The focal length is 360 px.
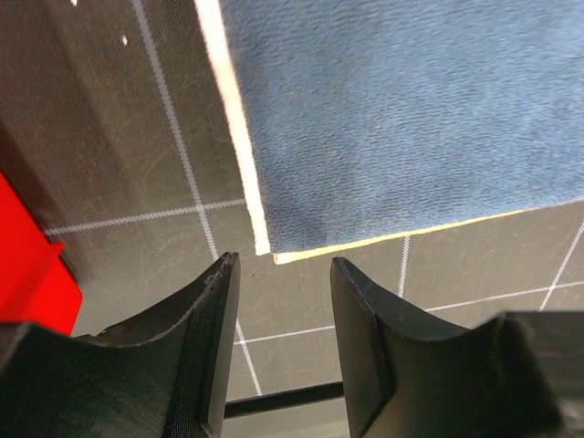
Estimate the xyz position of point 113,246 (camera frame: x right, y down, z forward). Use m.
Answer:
(-0.089, 0.013, 0.178)

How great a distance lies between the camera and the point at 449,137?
0.474ft

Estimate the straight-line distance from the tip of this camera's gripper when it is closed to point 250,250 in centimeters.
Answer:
4.5

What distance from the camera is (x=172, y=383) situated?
2.55 inches

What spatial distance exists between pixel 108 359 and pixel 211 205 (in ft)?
0.42

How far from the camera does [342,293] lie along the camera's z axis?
0.12 metres

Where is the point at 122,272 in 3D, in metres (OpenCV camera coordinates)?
(-0.090, 0.027, 0.188)

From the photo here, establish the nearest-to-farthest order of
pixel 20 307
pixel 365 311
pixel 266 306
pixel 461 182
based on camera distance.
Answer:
pixel 365 311
pixel 20 307
pixel 461 182
pixel 266 306

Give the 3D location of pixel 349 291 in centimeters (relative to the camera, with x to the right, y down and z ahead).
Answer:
(1.7, 2.1, 10.6)

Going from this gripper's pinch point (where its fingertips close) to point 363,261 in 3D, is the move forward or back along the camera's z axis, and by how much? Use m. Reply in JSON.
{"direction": "forward", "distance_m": 0.056}

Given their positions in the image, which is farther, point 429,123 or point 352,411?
point 429,123

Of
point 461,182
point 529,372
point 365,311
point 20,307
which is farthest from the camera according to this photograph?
point 461,182

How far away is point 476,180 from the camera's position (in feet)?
0.52

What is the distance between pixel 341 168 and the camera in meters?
0.15

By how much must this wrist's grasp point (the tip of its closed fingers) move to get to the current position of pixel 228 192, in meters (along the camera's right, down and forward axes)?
(-0.027, -0.032, 0.018)

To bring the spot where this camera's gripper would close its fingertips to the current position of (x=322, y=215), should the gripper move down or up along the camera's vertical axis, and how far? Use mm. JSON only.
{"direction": "up", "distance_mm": 20}

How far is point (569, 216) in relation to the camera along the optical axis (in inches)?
8.06

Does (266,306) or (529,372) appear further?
(266,306)

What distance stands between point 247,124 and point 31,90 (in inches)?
3.26

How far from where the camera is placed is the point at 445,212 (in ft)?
0.54

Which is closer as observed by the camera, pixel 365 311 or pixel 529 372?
pixel 529 372

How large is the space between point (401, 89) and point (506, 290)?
0.582ft

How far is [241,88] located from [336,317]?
0.09 metres

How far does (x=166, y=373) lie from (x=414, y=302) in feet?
0.66

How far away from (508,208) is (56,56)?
0.639 ft

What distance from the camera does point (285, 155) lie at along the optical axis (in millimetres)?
137

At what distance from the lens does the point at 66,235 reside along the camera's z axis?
0.17 m
